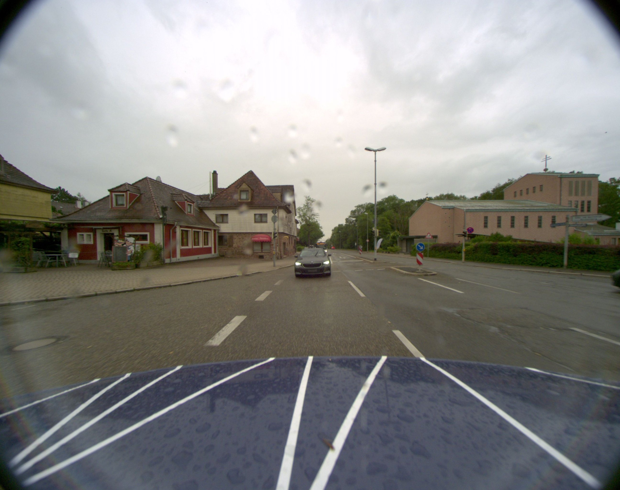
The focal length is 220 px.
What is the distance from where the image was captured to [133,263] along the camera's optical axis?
525 inches

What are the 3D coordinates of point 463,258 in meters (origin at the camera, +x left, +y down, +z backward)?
(-16.01, 1.12, -22.94)

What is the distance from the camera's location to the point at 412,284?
911 centimetres

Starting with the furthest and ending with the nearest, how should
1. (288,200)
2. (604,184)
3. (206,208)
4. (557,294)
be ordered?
(604,184)
(288,200)
(206,208)
(557,294)

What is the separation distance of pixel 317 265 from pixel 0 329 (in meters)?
9.42

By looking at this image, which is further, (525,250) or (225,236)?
(225,236)

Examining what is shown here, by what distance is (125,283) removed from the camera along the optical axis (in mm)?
9911

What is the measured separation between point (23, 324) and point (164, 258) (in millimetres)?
11079

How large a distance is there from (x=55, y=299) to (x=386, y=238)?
64.4 meters

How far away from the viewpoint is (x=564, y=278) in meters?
11.7

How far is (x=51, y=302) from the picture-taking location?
277 inches

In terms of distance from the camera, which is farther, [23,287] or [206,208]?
[206,208]

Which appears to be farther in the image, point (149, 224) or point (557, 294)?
point (149, 224)

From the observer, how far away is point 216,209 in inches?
998

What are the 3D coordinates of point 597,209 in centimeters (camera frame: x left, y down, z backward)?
(-6383, -841, -4858)

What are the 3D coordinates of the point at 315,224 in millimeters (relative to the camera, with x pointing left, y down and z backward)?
(-862, -4702, -44723)

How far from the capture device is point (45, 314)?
19.6ft

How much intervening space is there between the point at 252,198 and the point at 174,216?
976 centimetres

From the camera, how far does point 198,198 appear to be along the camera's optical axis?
90.7 ft

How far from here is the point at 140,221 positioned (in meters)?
15.6

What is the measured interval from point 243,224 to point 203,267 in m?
10.3

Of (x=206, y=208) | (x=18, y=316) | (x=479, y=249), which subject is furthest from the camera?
(x=206, y=208)

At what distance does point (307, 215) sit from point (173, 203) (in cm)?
2617
